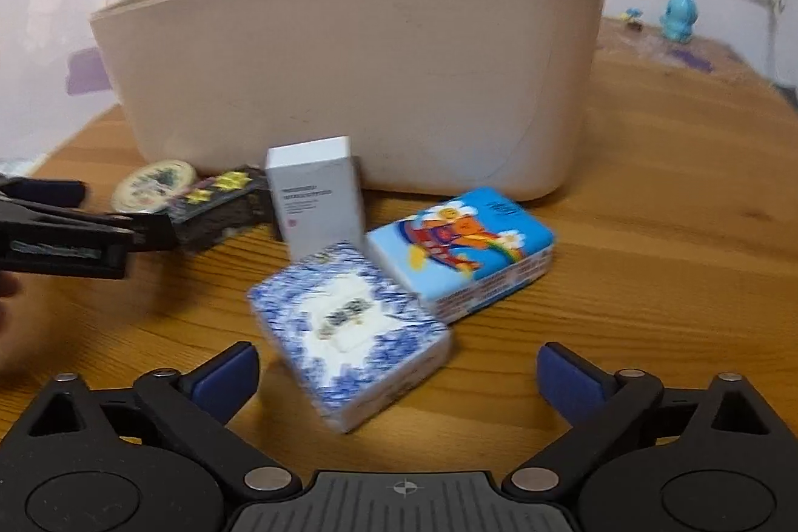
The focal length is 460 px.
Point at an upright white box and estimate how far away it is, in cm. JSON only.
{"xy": [315, 196], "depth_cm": 17.2}
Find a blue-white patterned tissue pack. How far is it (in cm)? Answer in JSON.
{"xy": [347, 330], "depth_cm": 15.0}
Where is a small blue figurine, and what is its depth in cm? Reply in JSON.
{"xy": [678, 17], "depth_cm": 47.4}
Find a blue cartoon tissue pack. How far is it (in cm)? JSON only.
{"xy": [469, 251], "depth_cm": 17.4}
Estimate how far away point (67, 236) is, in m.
0.136
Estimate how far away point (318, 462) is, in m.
0.136
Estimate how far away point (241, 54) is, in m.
0.191
